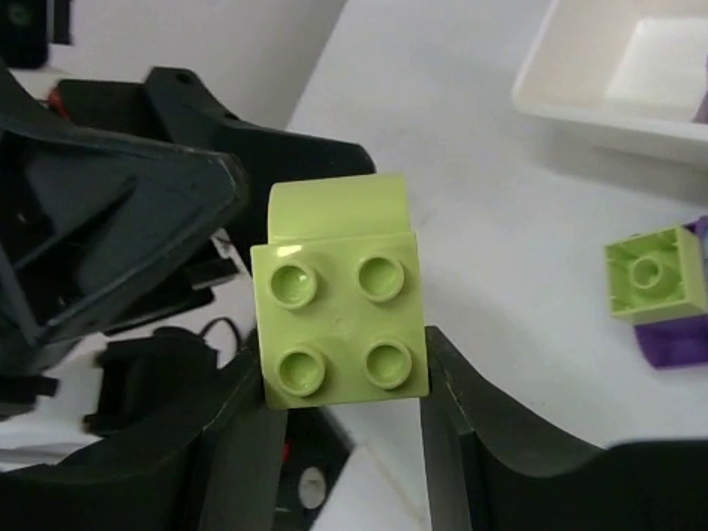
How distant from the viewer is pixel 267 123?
2.369 ft

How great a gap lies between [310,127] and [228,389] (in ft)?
1.75

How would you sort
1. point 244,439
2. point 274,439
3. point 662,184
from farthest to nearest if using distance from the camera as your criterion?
point 662,184 > point 274,439 > point 244,439

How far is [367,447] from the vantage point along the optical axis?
413 millimetres

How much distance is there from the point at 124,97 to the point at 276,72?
480 mm

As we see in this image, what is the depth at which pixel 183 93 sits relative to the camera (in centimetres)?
24.4

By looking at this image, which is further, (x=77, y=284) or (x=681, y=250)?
(x=681, y=250)

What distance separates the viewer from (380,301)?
12.4 centimetres

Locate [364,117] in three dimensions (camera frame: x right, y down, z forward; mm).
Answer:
(10, -134, 535)

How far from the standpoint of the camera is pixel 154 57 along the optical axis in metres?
0.63

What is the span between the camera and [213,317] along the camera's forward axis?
0.65 meters

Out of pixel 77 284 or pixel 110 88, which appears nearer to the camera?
pixel 77 284

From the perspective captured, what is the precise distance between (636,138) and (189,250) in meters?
0.20

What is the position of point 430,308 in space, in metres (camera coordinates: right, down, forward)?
(0.052, 0.030, 0.403)

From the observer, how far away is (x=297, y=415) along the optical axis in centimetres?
46.8

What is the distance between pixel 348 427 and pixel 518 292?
0.554 ft

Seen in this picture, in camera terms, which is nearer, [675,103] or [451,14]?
[675,103]

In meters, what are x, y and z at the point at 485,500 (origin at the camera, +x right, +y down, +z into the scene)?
(0.014, 0.025, 0.061)

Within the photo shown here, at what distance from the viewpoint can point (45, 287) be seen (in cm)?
18.3

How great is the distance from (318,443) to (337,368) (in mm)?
336

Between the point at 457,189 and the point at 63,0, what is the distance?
10.30 inches

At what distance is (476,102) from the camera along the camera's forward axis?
1.384 ft

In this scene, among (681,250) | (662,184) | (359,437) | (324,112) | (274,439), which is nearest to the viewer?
(274,439)
